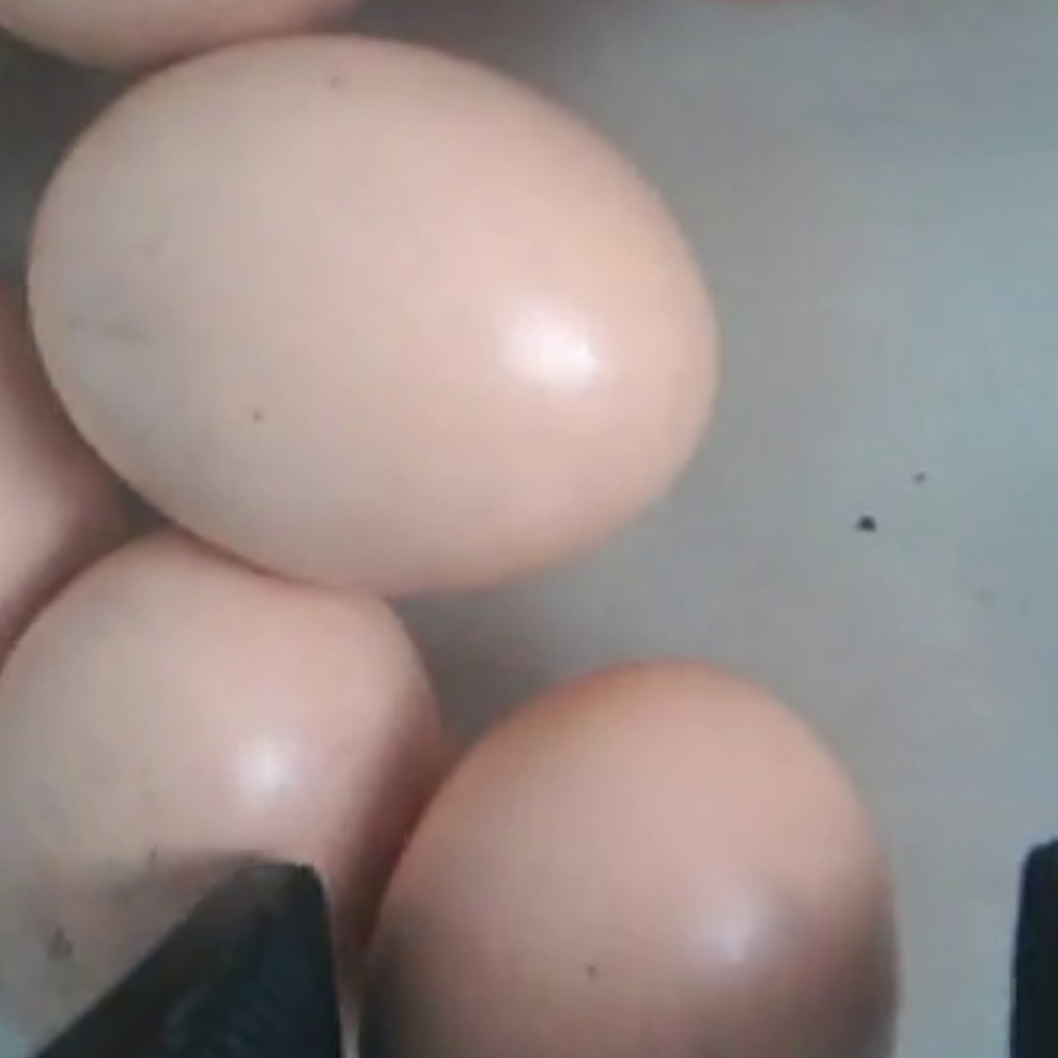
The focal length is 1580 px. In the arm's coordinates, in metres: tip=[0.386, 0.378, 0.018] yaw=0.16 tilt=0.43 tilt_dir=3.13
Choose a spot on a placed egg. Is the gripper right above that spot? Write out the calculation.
Placed egg: at (629, 1001)
Going straight down, the gripper lands at: (668, 976)
Offset right in the picture ≈ 0.003 m
Offset up in the picture ≈ 0.007 m
Picture right, in the arm's axes = (cos(yaw), sin(yaw)) = (cos(0.16), sin(0.16)) = (0.987, 0.159)
Picture up, in the arm's axes = (-sin(yaw), cos(yaw)) = (-0.159, 0.987)
Move = offset right * picture right + offset up * picture up = 0.003 * (0.987, 0.159) + 0.007 * (-0.159, 0.987) = (0.002, 0.007) m
Target = tip + move = (0.386, 0.378) + (0.002, 0.007) = (0.388, 0.385) m
Distance to move = sqrt(0.002^2 + 0.007^2) = 0.007 m
Lined up (within 0.02 m)? 0.007 < 0.02, so yes
